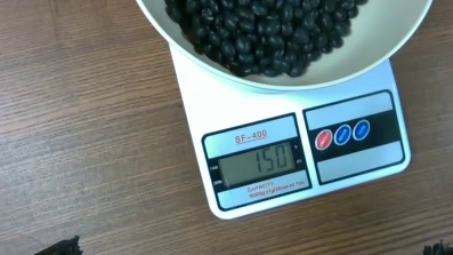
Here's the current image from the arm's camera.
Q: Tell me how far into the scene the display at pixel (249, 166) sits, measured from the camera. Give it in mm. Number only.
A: 260
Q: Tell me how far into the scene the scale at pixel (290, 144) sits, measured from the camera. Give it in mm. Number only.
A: 262
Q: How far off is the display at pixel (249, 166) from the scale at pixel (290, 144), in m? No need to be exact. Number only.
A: 0.03
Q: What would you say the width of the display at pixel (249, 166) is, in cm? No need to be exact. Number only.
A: 2
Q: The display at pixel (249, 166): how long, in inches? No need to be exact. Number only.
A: 2
